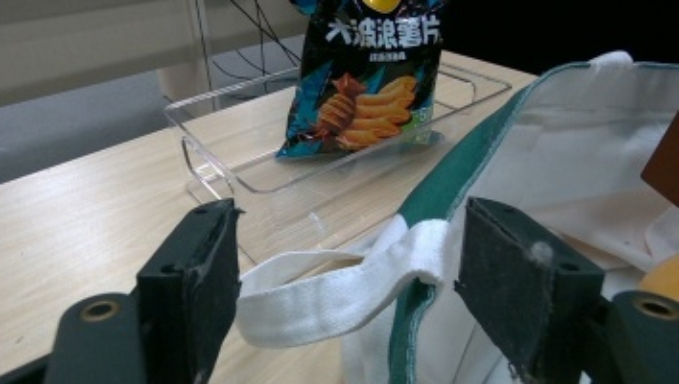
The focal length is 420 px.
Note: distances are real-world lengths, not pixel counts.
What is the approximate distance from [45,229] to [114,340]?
0.33 metres

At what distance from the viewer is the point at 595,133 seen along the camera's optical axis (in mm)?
252

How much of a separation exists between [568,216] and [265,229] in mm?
213

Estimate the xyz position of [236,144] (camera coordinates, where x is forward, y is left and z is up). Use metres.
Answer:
(0.425, 0.106, 0.048)

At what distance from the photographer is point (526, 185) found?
261 millimetres

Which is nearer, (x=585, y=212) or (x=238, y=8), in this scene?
(x=585, y=212)

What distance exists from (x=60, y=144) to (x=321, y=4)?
1.71 m

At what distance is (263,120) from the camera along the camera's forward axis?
42.8 centimetres

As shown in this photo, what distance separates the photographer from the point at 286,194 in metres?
0.27

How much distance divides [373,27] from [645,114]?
187 millimetres

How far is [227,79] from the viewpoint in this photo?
208.2 cm

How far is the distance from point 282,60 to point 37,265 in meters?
1.68

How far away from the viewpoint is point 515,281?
8.2 centimetres

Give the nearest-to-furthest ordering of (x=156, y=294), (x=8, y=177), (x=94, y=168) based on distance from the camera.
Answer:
(x=156, y=294)
(x=94, y=168)
(x=8, y=177)

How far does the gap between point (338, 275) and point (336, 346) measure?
0.11m

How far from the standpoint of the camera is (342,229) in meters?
0.33

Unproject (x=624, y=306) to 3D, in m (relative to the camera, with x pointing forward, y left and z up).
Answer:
(0.066, -0.044, -0.018)

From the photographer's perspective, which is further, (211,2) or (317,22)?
(211,2)

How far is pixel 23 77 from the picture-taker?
119.6 centimetres

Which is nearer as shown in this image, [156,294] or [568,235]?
[156,294]

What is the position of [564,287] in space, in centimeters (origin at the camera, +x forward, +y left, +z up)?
(7.1, -3.7, -1.6)

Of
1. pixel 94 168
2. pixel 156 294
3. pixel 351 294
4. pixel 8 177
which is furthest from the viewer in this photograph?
pixel 8 177

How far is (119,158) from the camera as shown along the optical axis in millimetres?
405
